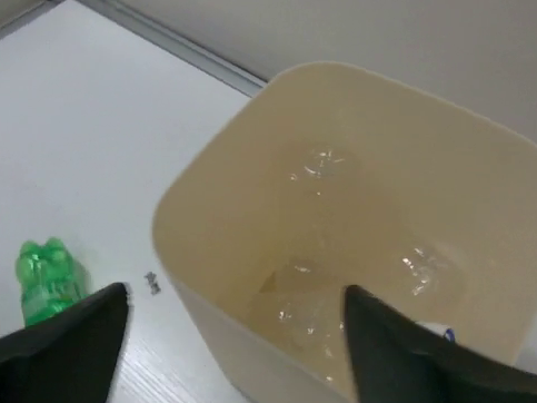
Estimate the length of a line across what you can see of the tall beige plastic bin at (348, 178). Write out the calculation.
Actual span ≈ 20.1 cm
Edges: (180, 177), (525, 336)
Span in pixels = √((525 − 180)² + (336 − 177)²) = 380 px
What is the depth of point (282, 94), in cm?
30.8
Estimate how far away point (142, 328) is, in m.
0.485
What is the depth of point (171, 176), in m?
0.593
